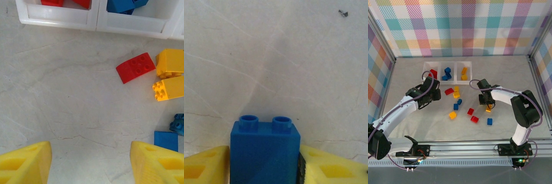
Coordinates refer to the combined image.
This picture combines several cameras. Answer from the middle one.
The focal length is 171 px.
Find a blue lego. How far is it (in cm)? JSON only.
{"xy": [264, 147], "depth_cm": 7.5}
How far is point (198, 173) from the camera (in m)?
0.071
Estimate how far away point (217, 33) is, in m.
0.083
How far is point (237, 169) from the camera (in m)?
0.077
